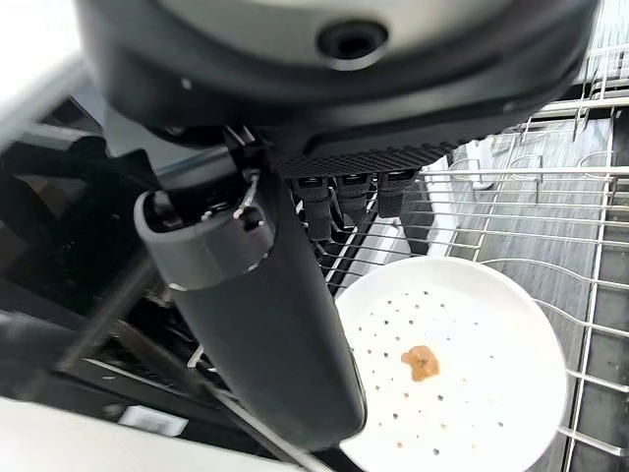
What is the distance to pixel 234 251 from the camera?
0.06 meters

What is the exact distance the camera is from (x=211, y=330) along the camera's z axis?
67 mm

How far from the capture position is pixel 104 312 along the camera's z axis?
0.637ft

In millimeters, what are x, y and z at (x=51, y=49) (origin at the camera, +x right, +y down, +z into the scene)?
(-134, -100, 147)

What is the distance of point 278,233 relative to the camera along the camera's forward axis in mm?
62

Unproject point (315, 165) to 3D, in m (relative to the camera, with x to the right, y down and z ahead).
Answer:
(0.000, -0.018, 0.068)

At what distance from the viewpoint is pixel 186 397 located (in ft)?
0.82

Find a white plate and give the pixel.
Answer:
(463, 368)

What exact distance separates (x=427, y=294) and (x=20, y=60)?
0.33 meters

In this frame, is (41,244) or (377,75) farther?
(41,244)

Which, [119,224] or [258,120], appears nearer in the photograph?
[258,120]

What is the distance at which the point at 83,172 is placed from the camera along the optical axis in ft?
0.56

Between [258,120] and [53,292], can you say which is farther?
[53,292]

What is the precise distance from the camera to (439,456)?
0.740 feet

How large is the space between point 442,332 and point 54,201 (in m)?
0.30

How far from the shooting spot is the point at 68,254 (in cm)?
17.4

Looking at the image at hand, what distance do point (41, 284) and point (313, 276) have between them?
0.18m

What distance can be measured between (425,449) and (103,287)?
263 mm
